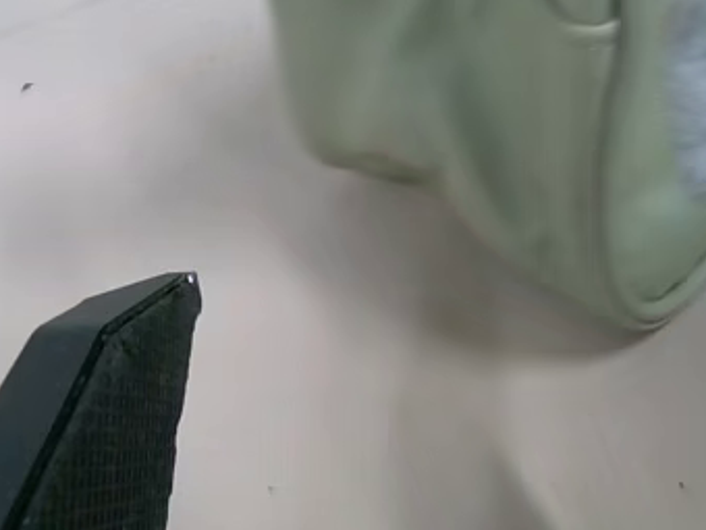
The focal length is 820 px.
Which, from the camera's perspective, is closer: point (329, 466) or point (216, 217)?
point (329, 466)

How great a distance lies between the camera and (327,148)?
167mm

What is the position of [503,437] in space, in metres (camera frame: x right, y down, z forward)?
(0.028, 0.032, 0.153)

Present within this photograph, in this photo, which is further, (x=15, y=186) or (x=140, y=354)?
(x=15, y=186)

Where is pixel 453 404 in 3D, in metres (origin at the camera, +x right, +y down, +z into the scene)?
(0.020, 0.027, 0.160)

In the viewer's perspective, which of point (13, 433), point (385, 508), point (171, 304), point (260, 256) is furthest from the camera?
point (260, 256)

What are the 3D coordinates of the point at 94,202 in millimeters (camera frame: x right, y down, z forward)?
(-66, -16, 214)

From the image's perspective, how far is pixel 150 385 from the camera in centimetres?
8.6

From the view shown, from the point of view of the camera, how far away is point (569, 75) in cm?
11.9

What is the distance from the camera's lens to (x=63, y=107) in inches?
9.77

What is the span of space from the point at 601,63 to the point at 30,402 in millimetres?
86

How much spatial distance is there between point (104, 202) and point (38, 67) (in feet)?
0.263

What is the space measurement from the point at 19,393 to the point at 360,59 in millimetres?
96

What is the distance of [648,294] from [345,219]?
7.6 cm

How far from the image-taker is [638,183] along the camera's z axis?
0.435ft

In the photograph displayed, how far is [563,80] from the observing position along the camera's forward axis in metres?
0.120

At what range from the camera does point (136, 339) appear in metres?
0.083

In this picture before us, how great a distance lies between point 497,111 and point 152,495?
0.270ft

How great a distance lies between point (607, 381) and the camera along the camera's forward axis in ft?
0.524

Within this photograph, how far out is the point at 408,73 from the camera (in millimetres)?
144

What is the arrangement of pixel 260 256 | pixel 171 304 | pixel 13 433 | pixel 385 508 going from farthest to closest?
pixel 260 256, pixel 385 508, pixel 171 304, pixel 13 433

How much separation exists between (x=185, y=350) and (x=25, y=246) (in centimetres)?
12.4

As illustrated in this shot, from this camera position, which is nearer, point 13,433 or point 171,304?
point 13,433
